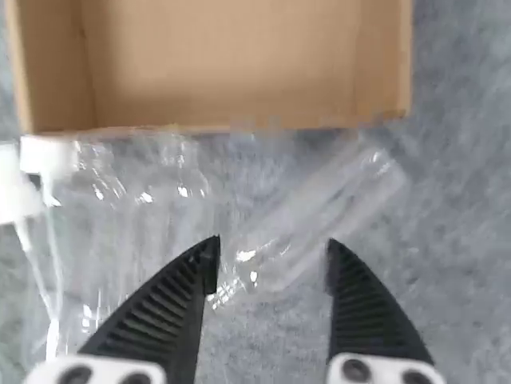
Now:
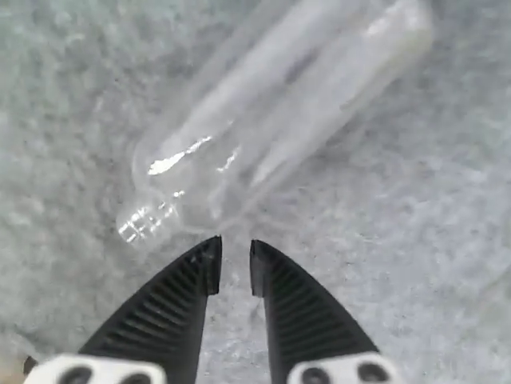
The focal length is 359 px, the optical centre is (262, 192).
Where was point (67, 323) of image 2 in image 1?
out of view
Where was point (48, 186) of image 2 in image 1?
hidden
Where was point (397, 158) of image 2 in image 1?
out of view
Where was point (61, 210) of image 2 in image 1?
hidden
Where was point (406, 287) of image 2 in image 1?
out of view
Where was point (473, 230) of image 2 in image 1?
out of view
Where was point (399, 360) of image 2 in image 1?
out of view
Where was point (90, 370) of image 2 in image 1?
on the gripper
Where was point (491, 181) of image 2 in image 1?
out of view
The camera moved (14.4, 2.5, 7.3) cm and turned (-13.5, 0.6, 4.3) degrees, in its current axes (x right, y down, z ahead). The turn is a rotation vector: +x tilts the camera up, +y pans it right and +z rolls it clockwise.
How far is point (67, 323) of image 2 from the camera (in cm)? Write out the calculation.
Same point in image 1: out of view, so can't triangulate
Estimated depth ≈ 17.2 cm
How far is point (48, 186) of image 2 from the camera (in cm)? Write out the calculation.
Same point in image 1: hidden, so can't triangulate
Estimated depth ≈ 14.6 cm
